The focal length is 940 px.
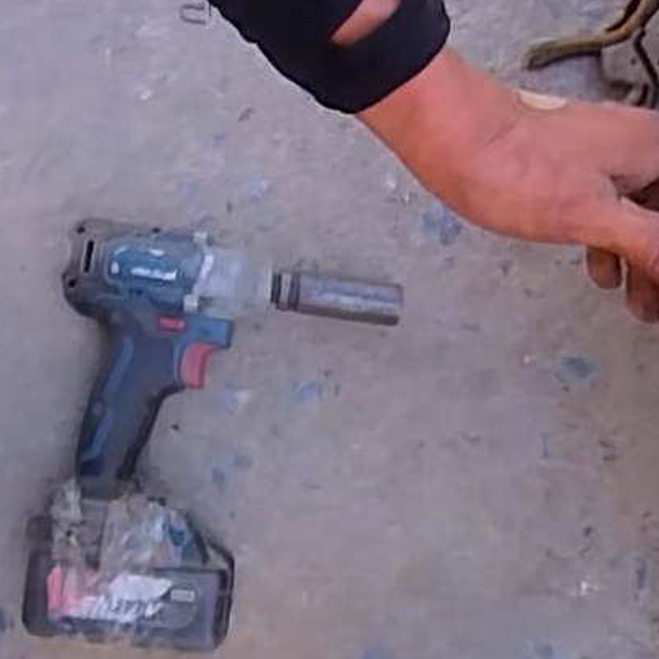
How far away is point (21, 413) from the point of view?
23.56 inches

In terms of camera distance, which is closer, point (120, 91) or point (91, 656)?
point (91, 656)

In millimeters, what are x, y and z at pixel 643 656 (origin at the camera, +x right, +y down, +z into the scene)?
(191, 199, 597)

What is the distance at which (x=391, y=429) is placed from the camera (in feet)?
1.985

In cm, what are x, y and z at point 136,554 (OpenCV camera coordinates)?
(-10.6, 12.3, 51.8)

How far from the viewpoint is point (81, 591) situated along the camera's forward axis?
0.508 m

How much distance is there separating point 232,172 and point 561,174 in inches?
12.11

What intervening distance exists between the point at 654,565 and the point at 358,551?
184mm

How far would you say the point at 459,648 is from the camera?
59.2 cm

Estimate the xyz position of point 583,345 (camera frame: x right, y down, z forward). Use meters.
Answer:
(0.166, 0.010, 0.626)

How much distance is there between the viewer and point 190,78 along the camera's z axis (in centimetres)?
63.5

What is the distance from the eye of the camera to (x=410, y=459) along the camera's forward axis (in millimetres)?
605

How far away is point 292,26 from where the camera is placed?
0.353 metres

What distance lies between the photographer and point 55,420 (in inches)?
23.47

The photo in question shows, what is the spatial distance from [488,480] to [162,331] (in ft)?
0.745

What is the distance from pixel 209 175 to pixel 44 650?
0.315m

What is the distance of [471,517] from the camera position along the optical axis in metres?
0.605

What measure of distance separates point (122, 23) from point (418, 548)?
1.312 feet

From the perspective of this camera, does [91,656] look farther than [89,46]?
No

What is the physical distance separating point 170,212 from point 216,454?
0.531 feet
